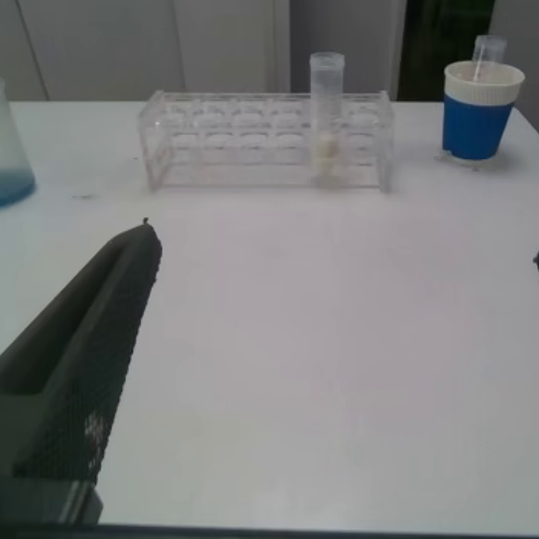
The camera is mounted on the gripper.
At what distance from the camera does the blue-and-white paper cup near (480, 101) appear?
48.3 cm
Judging by the image, how wide do you think the blue-and-white paper cup near (480, 101) is?
6.4 cm
Compute the real length of the blue-and-white paper cup near (480, 101).
9.7 cm
